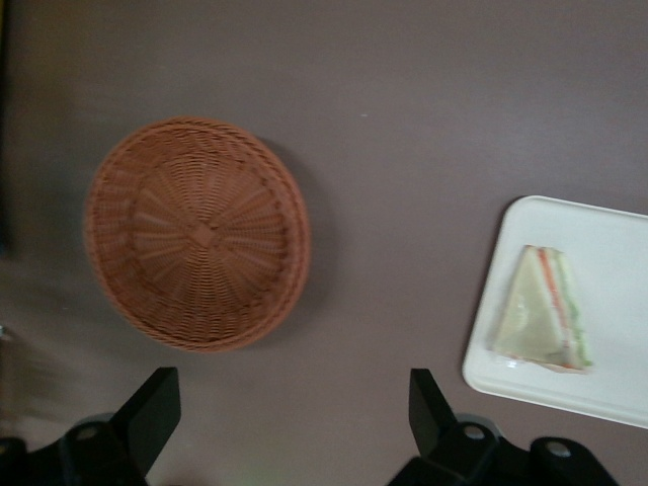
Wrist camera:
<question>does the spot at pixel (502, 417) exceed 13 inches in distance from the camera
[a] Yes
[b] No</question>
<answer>[a]</answer>
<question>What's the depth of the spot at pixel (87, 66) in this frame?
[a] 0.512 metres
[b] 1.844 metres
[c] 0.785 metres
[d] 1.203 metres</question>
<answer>[a]</answer>
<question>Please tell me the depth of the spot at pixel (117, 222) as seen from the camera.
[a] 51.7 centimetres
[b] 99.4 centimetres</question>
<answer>[a]</answer>
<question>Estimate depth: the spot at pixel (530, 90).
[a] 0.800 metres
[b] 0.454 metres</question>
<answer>[b]</answer>
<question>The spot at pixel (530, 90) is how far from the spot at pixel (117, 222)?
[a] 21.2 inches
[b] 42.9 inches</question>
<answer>[a]</answer>
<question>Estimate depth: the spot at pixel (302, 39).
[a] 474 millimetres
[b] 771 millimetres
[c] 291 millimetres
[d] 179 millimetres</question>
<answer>[a]</answer>
